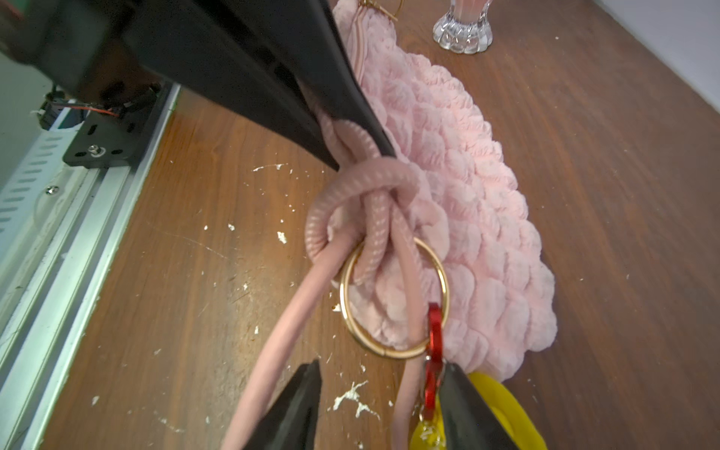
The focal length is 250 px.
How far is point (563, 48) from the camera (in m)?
0.451
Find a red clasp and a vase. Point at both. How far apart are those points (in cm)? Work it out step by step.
Red clasp: pixel (433, 366), depth ≈ 8.9 cm
Vase: pixel (461, 30), depth ≈ 40.1 cm
Gap in the image plane ≈ 35.8 cm
Depth gap = 40.1 - 8.9 = 31.2 cm
Distance = √(gap in the image plane² + depth gap²) = √(35.8² + 31.2²) = 47.5 cm
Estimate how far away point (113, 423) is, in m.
0.165
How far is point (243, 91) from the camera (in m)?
0.076
